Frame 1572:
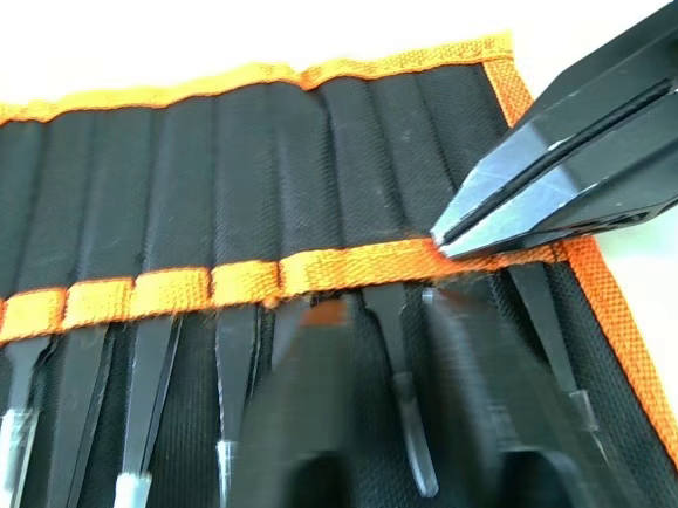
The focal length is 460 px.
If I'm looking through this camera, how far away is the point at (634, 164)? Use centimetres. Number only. 8.6
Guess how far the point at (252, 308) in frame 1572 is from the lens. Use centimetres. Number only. 10.4
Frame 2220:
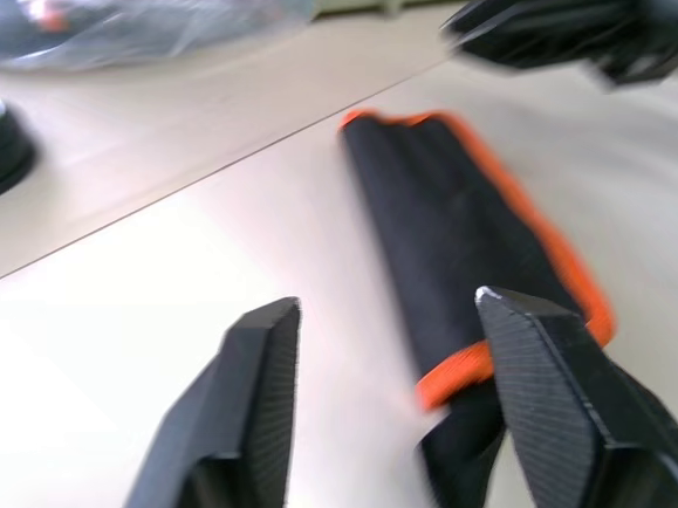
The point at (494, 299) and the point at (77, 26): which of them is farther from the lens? point at (77, 26)
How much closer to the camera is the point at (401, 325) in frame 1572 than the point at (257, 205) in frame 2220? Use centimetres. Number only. 12.8
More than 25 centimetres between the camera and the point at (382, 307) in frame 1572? no
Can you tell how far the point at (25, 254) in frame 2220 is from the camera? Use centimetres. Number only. 19.7
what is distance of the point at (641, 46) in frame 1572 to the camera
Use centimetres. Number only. 9.3
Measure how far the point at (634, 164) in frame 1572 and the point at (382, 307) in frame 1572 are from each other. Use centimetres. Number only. 5.6
